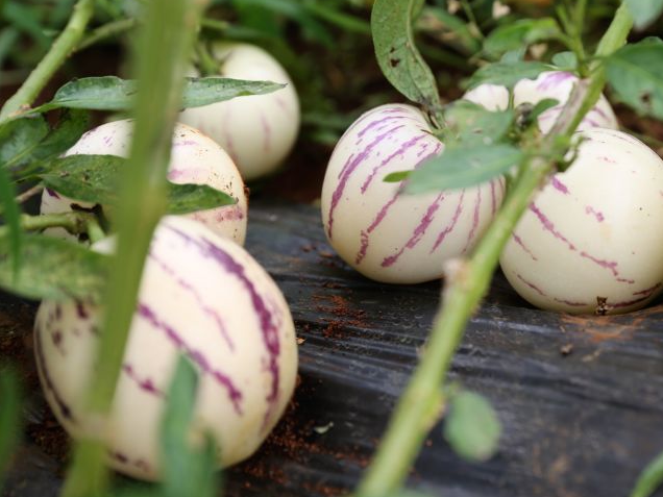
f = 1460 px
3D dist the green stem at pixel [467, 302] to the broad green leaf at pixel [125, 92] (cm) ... 18.5
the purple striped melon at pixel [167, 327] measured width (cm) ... 9.6
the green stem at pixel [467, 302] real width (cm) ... 1.3
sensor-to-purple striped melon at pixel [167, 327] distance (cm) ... 53.6
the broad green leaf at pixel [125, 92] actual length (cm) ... 10.2
